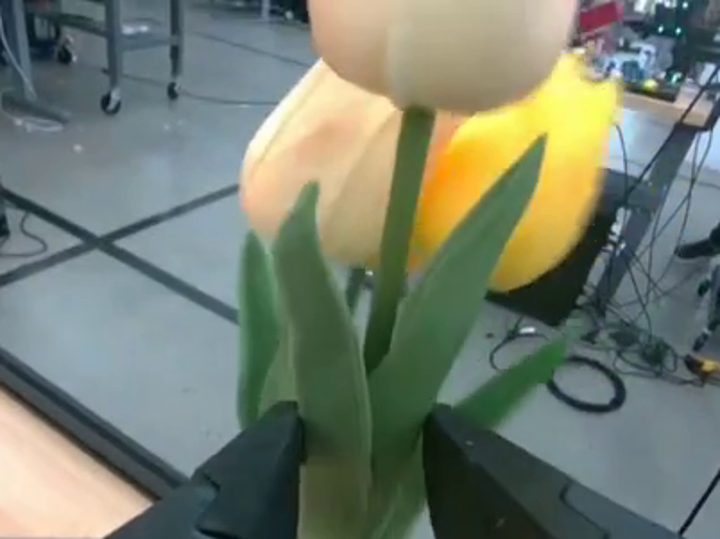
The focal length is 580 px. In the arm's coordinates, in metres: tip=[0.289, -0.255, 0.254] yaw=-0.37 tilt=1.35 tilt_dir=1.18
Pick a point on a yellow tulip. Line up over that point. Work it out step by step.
Yellow tulip: pixel (454, 52)
Spot straight below the gripper: (366, 419)
Gap right in the image ≈ 0.003 m
Gap up in the image ≈ 0.006 m
Image right, in the arm's axes = (cos(yaw), sin(yaw)) = (cos(-0.37), sin(-0.37)) = (0.932, -0.362)
Image up, in the arm's axes = (-sin(yaw), cos(yaw)) = (0.362, 0.932)
Move = gap right × image right + gap up × image up = 0.003 × (0.932, -0.362) + 0.006 × (0.362, 0.932) = (0.005, 0.005) m
New position = tip + move = (0.289, -0.255) + (0.005, 0.005) = (0.294, -0.250) m
Distance to move = √(0.005² + 0.005²) = 0.007 m
Lined up already (within 0.02 m)? 0.007 < 0.02, so yes
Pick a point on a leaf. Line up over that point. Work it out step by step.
Leaf: pixel (321, 339)
Spot straight below the gripper: (366, 419)
Gap right in the image ≈ -0.010 m
Gap up in the image ≈ -0.002 m
Image right, in the arm's axes = (cos(yaw), sin(yaw)) = (cos(-0.37), sin(-0.37)) = (0.932, -0.362)
Image up, in the arm's axes = (-sin(yaw), cos(yaw)) = (0.362, 0.932)
Move = gap right × image right + gap up × image up = -0.010 × (0.932, -0.362) + (-0.002) × (0.362, 0.932) = (-0.010, 0.002) m
New position = tip + move = (0.289, -0.255) + (-0.010, 0.002) = (0.279, -0.253) m
Distance to move = √((-0.010)² + 0.002²) = 0.010 m
Lined up already (within 0.02 m)? 0.010 < 0.02, so yes
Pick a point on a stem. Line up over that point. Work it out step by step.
Stem: pixel (418, 122)
Spot straight below the gripper: (366, 419)
Gap right in the image ≈ 0.002 m
Gap up in the image ≈ 0.012 m
Image right, in the arm's axes = (cos(yaw), sin(yaw)) = (cos(-0.37), sin(-0.37)) = (0.932, -0.362)
Image up, in the arm's axes = (-sin(yaw), cos(yaw)) = (0.362, 0.932)
Move = gap right × image right + gap up × image up = 0.002 × (0.932, -0.362) + 0.012 × (0.362, 0.932) = (0.006, 0.010) m
New position = tip + move = (0.289, -0.255) + (0.006, 0.010) = (0.295, -0.245) m
Distance to move = √(0.006² + 0.010²) = 0.012 m
Lined up already (within 0.02 m)? 0.012 < 0.02, so yes
